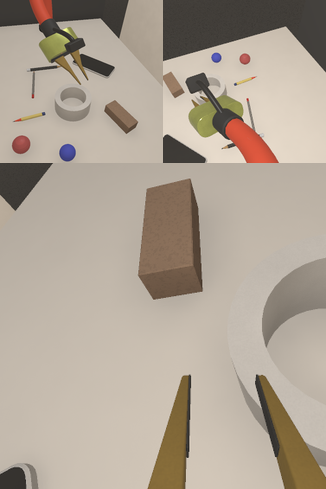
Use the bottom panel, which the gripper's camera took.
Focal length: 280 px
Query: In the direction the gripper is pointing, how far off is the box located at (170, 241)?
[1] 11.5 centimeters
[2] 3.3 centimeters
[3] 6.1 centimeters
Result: 1
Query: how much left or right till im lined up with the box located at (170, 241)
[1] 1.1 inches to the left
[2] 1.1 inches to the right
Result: 1
